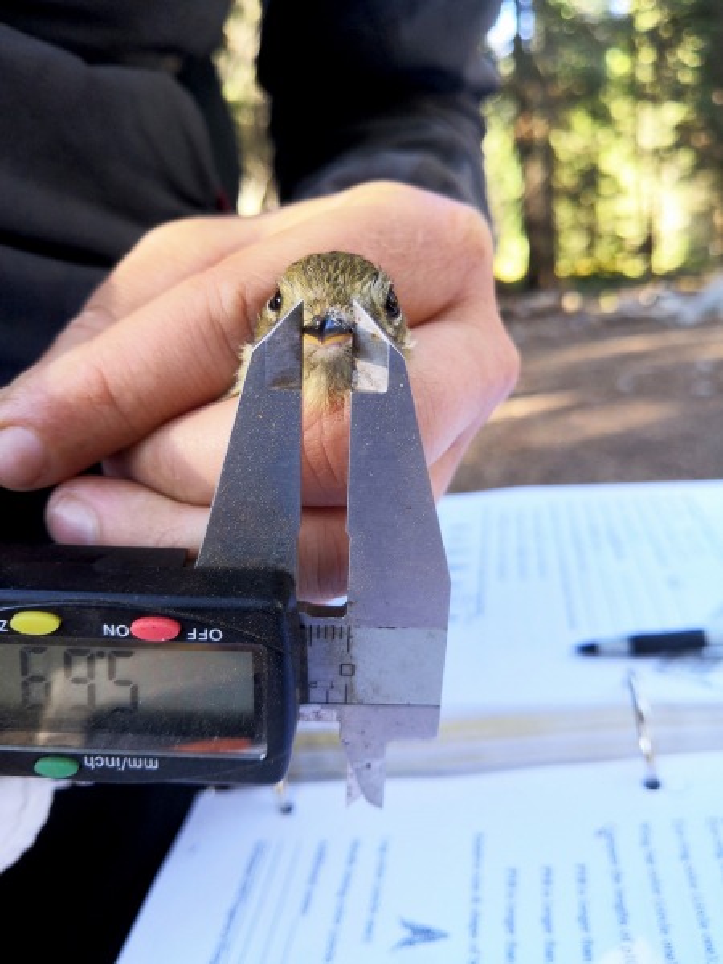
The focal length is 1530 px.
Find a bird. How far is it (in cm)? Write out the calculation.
Position in the image: (330, 320)
Edges: (235, 394), (367, 261)
Size in the image = √((367 - 235)² + (394 - 261)²) = 187 px
Actual size ≈ 2.9 cm
Distance from the camera = focal length · actual size / size in the image = 1530 · 2.9 / 187 = 23.7 cm
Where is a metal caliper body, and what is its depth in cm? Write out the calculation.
Position in the image: (384, 545)
Edges: (293, 309), (379, 805)
Size in the image = √((379 - 293)² + (805 - 309)²) = 503 px
Actual size ≈ 6.6 cm
Distance from the camera = focal length · actual size / size in the image = 1530 · 6.6 / 503 = 20.1 cm
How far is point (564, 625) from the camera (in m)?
0.293
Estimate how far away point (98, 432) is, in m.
0.237
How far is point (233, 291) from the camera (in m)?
0.239
